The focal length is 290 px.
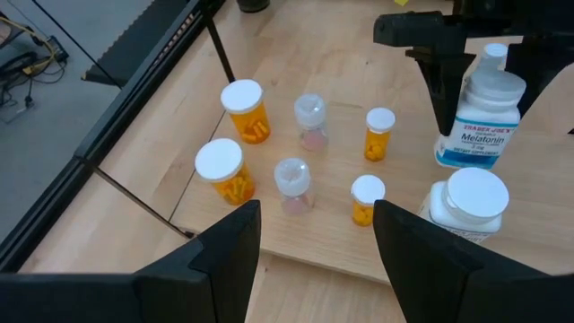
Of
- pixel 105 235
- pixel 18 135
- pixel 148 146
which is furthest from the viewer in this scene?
pixel 18 135

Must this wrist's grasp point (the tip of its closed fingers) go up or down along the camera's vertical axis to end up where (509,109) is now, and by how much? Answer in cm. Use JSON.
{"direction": "up", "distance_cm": 6.2}

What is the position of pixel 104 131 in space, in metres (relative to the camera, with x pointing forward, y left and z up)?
(0.445, 0.285, 0.050)

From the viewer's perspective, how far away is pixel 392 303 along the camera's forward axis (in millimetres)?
286

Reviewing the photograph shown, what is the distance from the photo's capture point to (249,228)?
8.7 cm

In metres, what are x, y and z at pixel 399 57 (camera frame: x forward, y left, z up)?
(0.466, -0.178, 0.171)

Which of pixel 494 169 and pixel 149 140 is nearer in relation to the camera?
pixel 494 169

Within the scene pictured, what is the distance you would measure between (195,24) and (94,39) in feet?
7.39

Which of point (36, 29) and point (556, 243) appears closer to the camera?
point (556, 243)

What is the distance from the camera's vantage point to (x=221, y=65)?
0.52 meters

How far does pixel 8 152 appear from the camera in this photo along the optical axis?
1675 mm

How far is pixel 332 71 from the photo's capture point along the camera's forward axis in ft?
1.54

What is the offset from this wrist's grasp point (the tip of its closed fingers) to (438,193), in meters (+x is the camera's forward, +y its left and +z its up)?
(0.116, -0.106, -0.004)

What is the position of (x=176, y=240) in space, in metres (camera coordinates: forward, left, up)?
(0.354, 0.138, -0.093)

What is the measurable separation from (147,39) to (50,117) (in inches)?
33.68

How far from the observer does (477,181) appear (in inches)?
8.11

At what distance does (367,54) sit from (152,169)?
15.02 inches

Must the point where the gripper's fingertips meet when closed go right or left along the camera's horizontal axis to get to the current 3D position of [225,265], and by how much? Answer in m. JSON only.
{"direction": "left", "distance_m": 0.025}

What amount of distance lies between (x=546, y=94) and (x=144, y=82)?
60.8 centimetres

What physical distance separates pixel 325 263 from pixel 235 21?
1.682ft

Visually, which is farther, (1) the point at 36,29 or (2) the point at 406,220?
(1) the point at 36,29

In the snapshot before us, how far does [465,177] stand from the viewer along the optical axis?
209 millimetres

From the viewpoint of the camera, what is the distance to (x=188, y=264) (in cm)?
6.0

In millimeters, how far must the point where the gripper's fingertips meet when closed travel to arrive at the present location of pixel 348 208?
195

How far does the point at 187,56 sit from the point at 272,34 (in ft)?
0.54

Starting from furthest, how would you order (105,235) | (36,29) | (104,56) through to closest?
1. (36,29)
2. (104,56)
3. (105,235)

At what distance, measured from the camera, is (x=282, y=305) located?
11.74 inches
